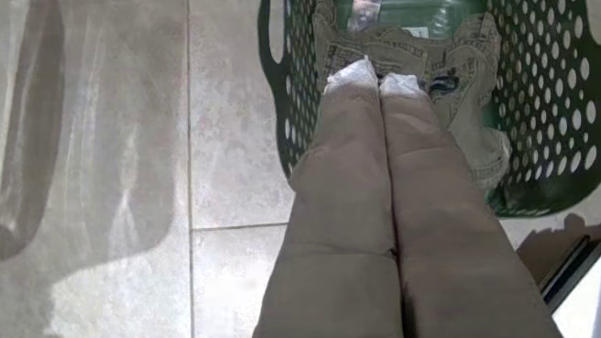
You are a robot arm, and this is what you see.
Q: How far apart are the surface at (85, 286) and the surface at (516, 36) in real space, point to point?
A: 619 mm.
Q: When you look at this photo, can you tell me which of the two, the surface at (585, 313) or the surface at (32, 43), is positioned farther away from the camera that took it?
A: The surface at (32, 43).
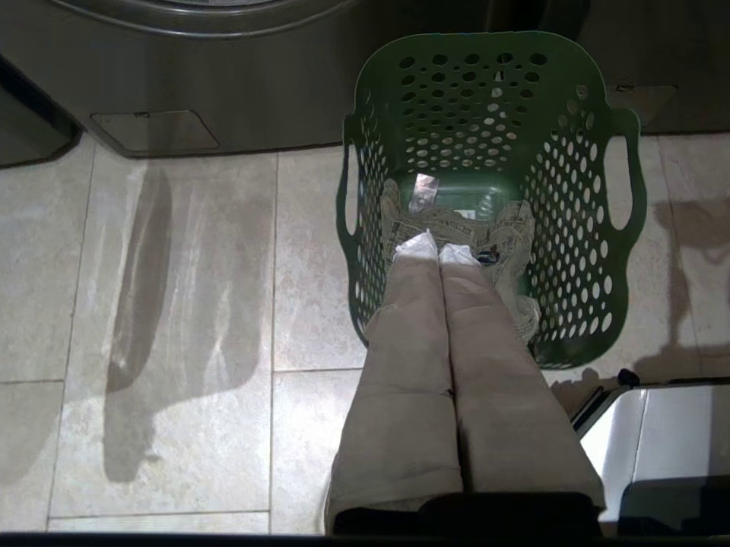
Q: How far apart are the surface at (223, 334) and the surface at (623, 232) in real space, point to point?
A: 599 mm.
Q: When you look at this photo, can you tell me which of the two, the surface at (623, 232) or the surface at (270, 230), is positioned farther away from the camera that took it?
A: The surface at (270, 230).
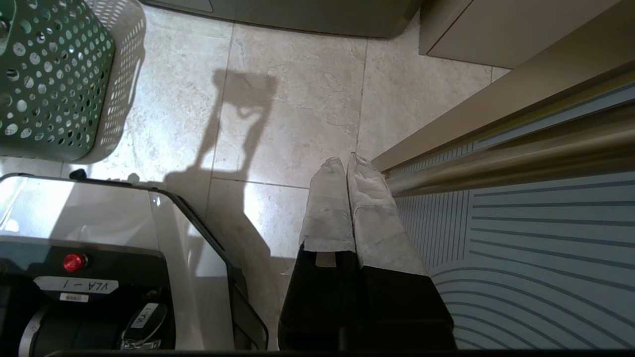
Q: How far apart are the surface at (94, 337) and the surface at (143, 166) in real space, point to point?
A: 367 mm.
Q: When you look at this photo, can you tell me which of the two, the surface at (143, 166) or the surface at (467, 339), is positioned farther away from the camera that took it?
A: The surface at (143, 166).
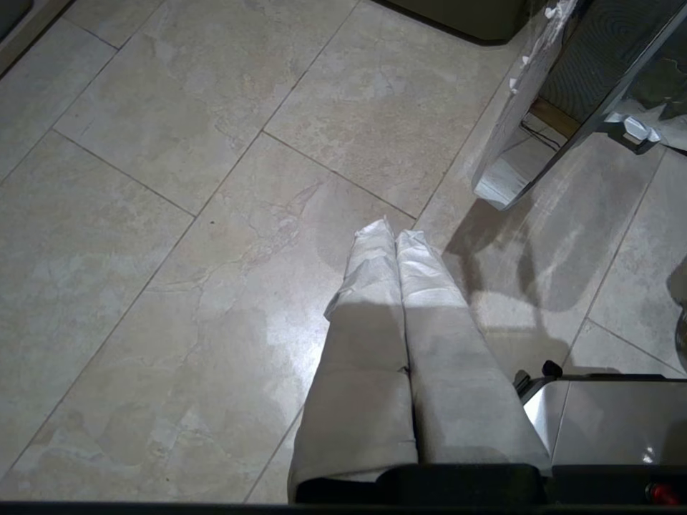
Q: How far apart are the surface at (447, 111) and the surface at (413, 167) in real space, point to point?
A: 133 mm.
